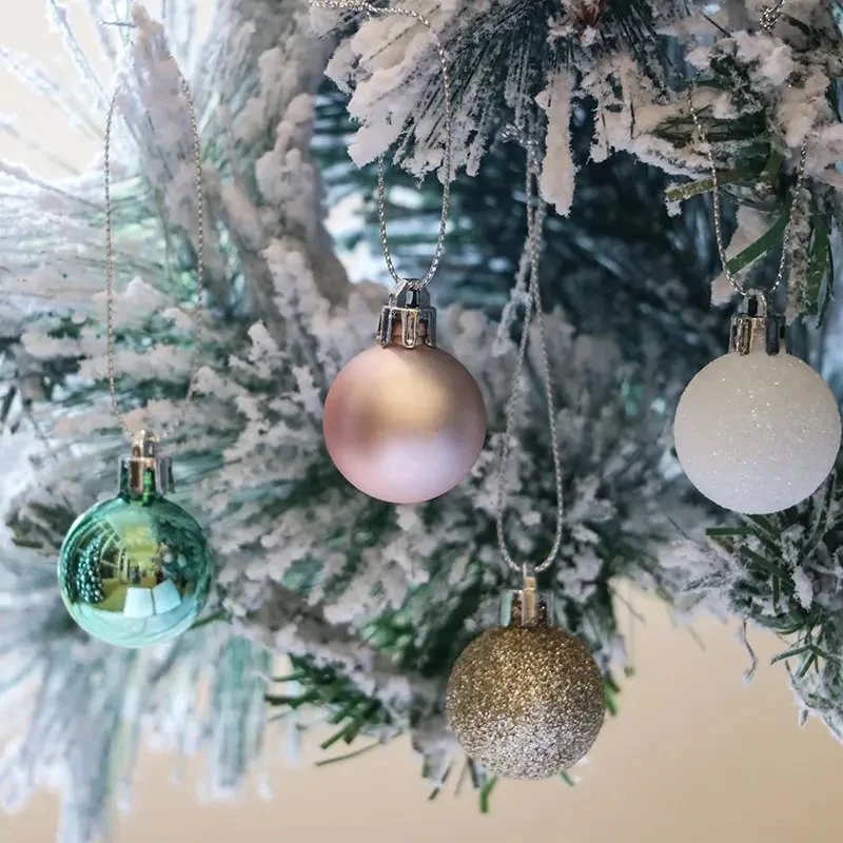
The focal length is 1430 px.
- If I'm looking through this camera, how far away is the silver hanging string near 544,361? (Unit: centimetres)
- 27.7 centimeters
- How far off is the silver hanging string near 544,361 from point 379,592? (Unit: centimetres)
- 5.6 centimeters
- Depth to point 288,671, please. (Unit: centimetres)
- 29.1 centimeters
